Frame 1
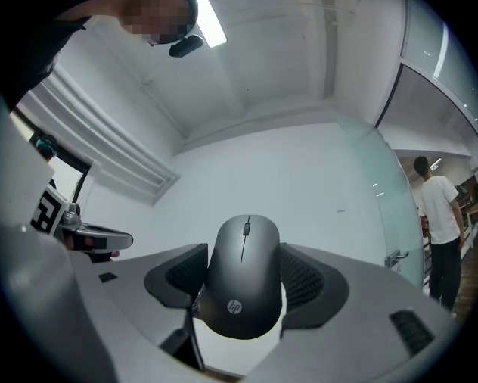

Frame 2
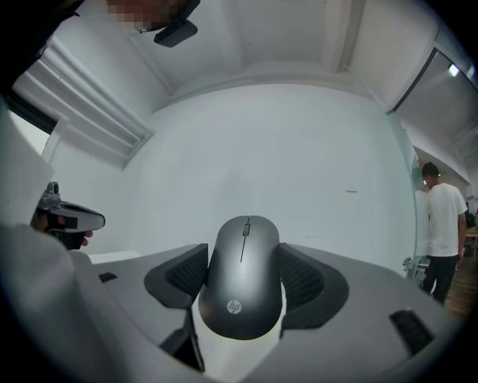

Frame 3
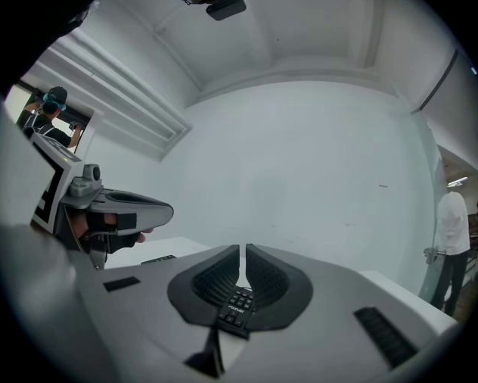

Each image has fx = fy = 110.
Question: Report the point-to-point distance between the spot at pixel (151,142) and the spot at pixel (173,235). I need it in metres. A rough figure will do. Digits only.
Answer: 1.2

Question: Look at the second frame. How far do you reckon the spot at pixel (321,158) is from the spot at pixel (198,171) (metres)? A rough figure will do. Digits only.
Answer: 0.8

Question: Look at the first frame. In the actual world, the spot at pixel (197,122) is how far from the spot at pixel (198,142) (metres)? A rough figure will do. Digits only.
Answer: 0.5

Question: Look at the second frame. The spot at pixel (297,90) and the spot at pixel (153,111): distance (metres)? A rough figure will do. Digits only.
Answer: 2.0

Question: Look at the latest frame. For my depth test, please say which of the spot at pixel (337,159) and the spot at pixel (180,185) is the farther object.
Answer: spot at pixel (180,185)

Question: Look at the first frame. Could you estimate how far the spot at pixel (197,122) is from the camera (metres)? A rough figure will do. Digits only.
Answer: 2.1

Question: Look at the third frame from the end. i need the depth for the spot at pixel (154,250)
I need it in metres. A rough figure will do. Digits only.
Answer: 1.2

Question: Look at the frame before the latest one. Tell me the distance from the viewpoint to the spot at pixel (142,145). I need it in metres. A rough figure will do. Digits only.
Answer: 1.1

